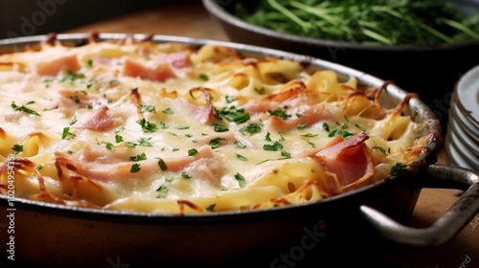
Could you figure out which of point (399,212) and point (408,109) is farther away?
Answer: Point (408,109)
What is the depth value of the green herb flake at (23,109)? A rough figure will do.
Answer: Approximately 55 centimeters
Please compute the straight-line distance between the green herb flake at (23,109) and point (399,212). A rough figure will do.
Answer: Approximately 22 centimeters
